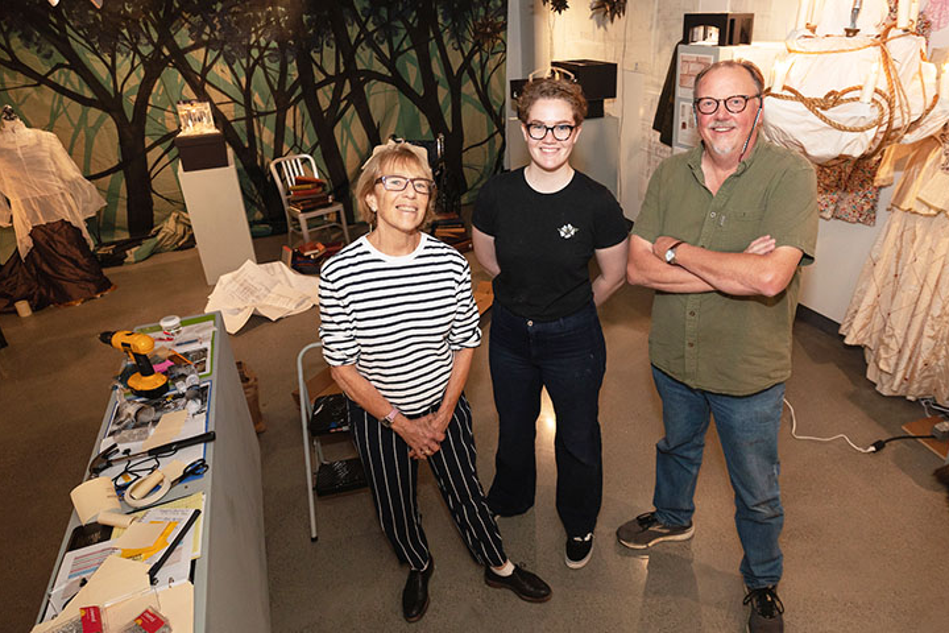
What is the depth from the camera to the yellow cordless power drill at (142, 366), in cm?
203.3
